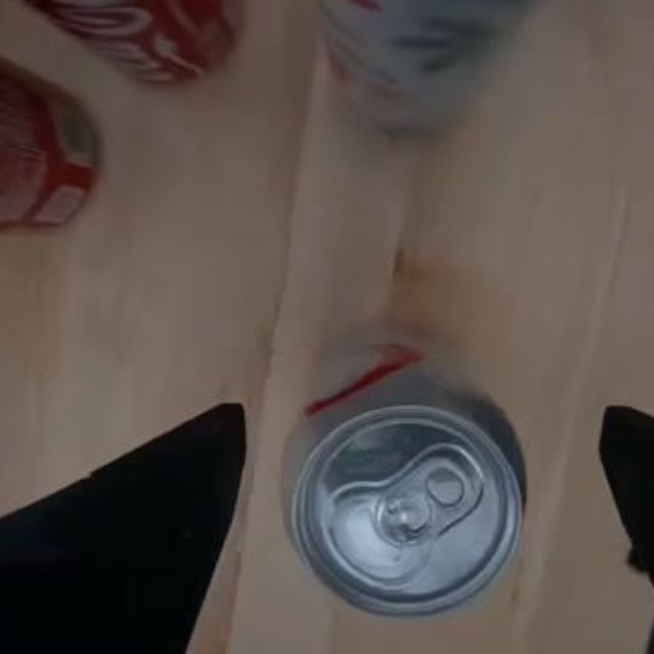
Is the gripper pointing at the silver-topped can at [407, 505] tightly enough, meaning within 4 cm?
yes
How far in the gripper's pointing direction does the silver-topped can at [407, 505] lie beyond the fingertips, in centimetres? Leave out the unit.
1.8
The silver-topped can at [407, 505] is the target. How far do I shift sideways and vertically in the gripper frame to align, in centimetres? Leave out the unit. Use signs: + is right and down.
(-0.2, 2.9)
